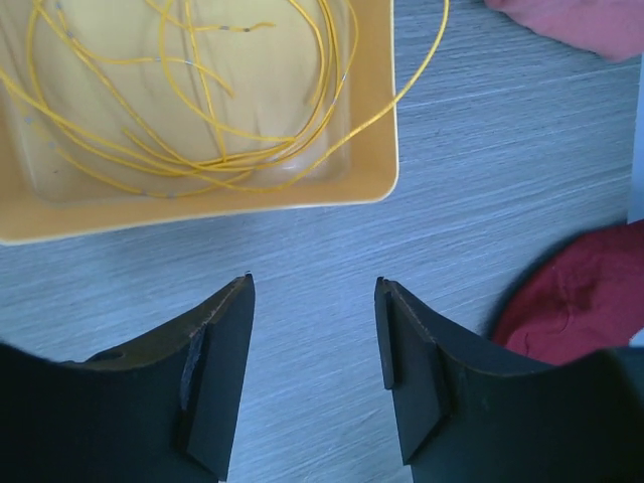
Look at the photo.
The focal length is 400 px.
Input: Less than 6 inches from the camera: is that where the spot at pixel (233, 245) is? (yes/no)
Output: No.
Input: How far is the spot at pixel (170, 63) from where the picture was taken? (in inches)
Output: About 8.0 inches.
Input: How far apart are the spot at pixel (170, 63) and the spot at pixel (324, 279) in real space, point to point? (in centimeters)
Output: About 15.5 centimeters.
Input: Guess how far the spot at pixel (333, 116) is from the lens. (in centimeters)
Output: About 23.7 centimeters.
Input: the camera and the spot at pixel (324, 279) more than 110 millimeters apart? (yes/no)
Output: Yes.
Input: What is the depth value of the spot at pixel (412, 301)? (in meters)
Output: About 0.116 meters.
